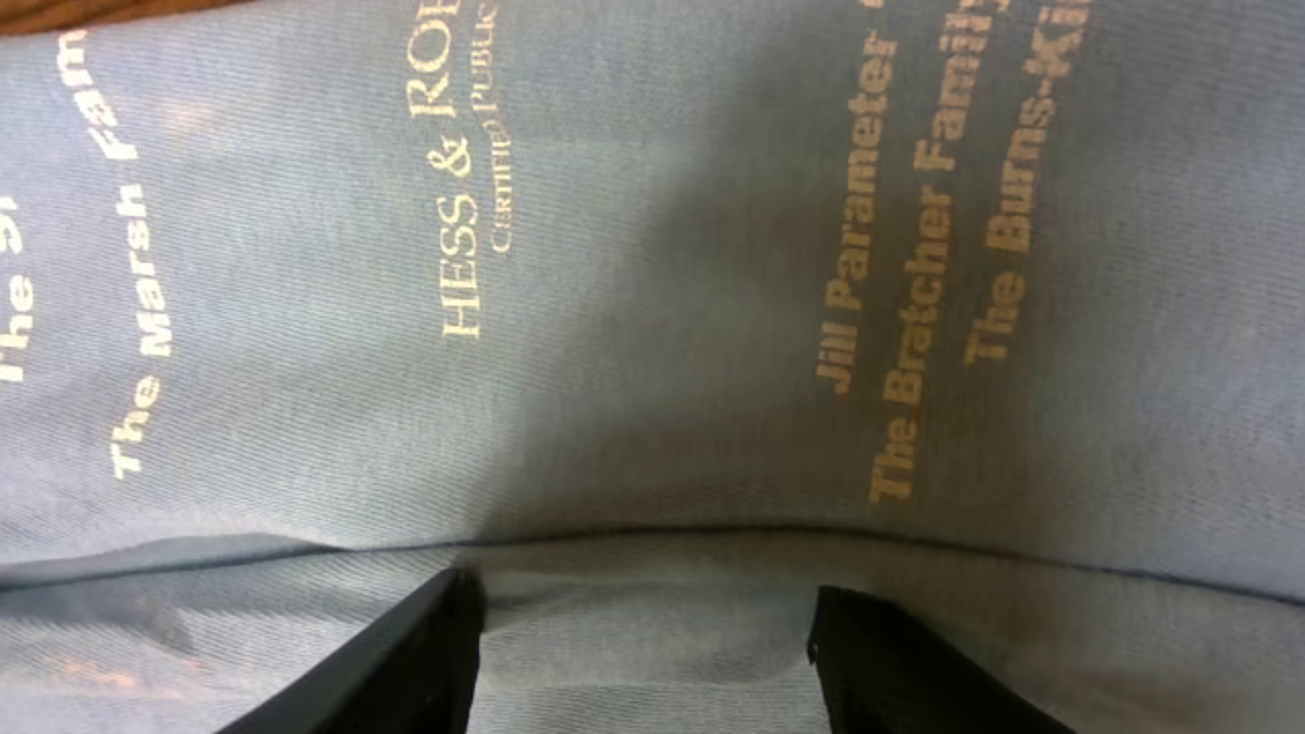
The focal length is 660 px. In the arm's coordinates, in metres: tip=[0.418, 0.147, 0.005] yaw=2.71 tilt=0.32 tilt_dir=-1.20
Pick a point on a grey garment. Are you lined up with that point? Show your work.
Grey garment: at (633, 421)
Going straight down, the gripper lands at: (646, 605)
Offset right in the image ≈ -0.003 m
Offset up in the image ≈ 0.026 m
Image right, in the arm's axes = (cos(yaw), sin(yaw)) = (cos(2.71), sin(2.71)) = (-0.908, 0.418)
Image up, in the arm's axes = (-sin(yaw), cos(yaw)) = (-0.418, -0.908)
Move = offset right × image right + offset up × image up = -0.003 × (-0.908, 0.418) + 0.026 × (-0.418, -0.908) = (-0.008, -0.025) m
Target = tip + move = (0.418, 0.147) + (-0.008, -0.025) = (0.410, 0.122) m
Length of the move = √((-0.008)² + (-0.025)²) = 0.026 m
Lined up (within 0.02 m)? 0.026 ≥ 0.02, so no
